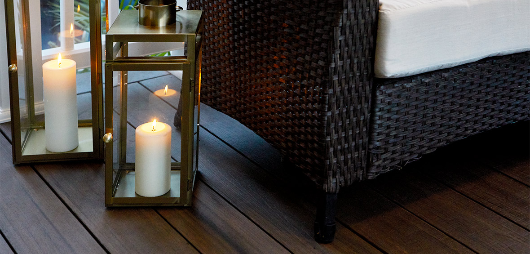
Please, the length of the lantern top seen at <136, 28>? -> roughly 0.2 m
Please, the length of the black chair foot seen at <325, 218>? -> roughly 0.1 m
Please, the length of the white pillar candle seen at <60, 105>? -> roughly 0.2 m
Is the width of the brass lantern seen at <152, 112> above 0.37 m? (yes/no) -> no
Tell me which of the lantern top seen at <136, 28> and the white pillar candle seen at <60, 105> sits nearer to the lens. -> the lantern top
